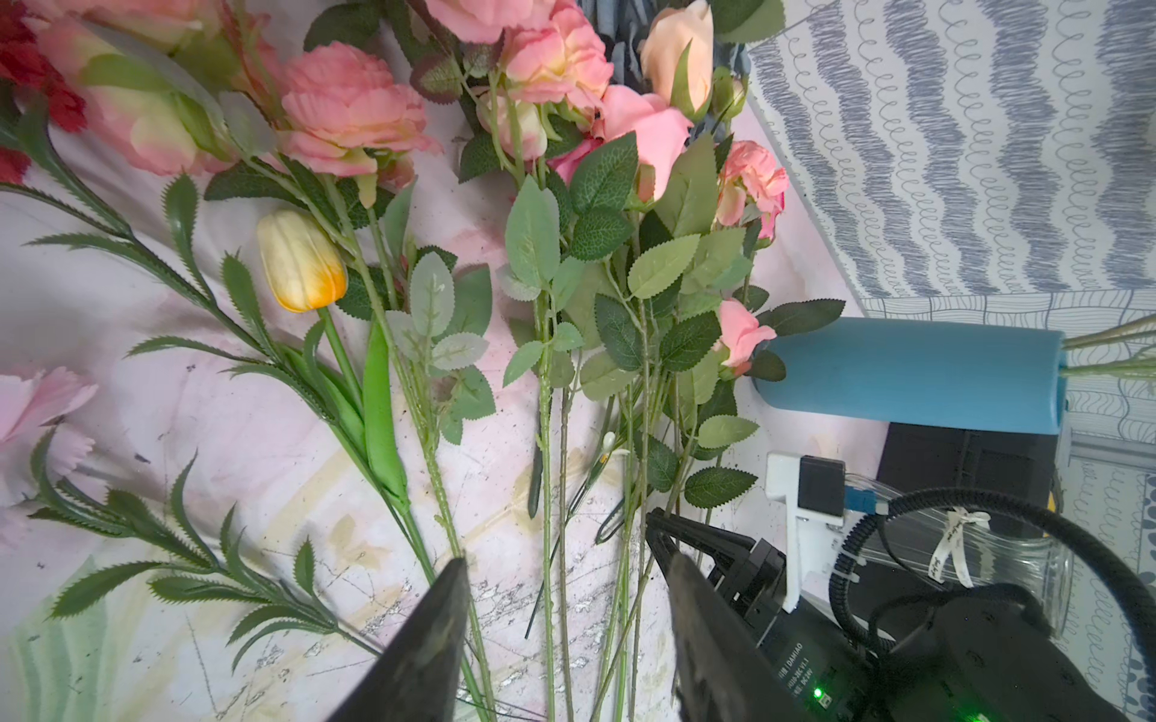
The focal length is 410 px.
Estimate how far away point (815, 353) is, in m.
0.390
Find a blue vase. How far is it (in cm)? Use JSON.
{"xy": [977, 377], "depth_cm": 30.2}
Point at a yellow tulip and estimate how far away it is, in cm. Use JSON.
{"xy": [307, 279], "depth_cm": 18.5}
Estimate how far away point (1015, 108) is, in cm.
35.1
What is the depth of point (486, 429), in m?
0.274
